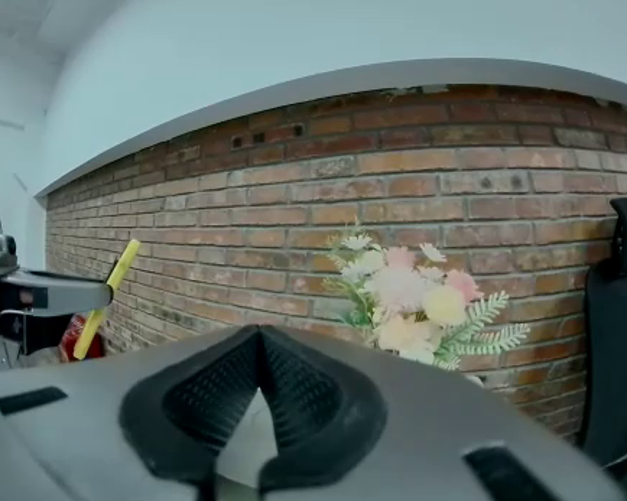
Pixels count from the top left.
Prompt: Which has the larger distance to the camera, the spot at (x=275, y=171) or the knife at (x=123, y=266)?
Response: The spot at (x=275, y=171)

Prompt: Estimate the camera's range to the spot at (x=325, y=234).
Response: About 52.7cm

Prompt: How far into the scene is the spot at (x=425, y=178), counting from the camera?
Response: About 46.6cm

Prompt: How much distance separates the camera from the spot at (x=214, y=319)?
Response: About 62.1cm

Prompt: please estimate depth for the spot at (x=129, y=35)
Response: About 49.0cm

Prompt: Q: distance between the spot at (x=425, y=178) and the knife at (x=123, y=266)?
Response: About 56.4cm

